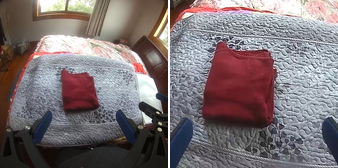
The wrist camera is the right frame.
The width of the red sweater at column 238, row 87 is 23.8 centimeters.
